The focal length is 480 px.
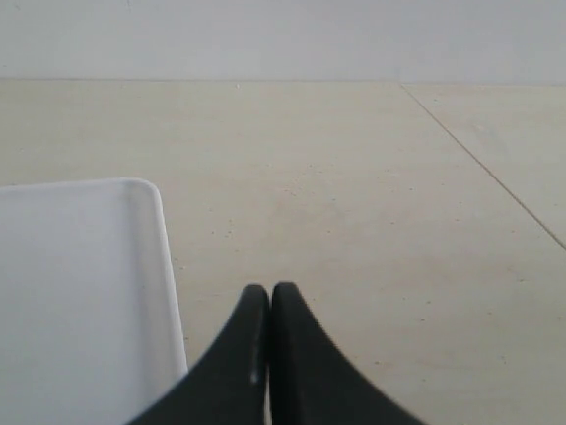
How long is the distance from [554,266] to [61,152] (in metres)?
0.471

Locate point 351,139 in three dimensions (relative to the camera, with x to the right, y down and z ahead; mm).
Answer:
(81, -86, 572)

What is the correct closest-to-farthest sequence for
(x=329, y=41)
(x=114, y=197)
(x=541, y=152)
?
(x=114, y=197)
(x=541, y=152)
(x=329, y=41)

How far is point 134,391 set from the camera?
0.959 ft

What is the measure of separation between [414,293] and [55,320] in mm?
259

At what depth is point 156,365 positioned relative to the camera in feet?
1.007

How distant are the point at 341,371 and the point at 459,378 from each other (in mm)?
281

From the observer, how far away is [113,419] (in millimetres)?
278

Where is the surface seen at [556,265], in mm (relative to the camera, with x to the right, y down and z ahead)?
(236, 45, 431)

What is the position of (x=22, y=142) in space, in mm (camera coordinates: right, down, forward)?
(-266, -72, 492)

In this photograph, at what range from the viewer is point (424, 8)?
0.664 meters

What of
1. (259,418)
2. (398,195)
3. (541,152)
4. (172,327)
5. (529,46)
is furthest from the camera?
(529,46)

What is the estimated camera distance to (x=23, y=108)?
1.796ft

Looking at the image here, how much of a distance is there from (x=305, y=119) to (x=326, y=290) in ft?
0.937

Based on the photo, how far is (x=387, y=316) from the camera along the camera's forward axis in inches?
14.27

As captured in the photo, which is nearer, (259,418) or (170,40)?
(259,418)

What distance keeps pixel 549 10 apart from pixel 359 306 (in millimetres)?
600

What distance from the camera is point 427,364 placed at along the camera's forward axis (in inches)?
13.12

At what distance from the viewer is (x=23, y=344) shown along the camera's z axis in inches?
12.15

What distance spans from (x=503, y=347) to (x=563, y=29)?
598mm

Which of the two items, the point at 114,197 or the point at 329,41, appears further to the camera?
the point at 329,41

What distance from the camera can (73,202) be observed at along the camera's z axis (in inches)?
16.62

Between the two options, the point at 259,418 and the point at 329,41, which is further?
the point at 329,41
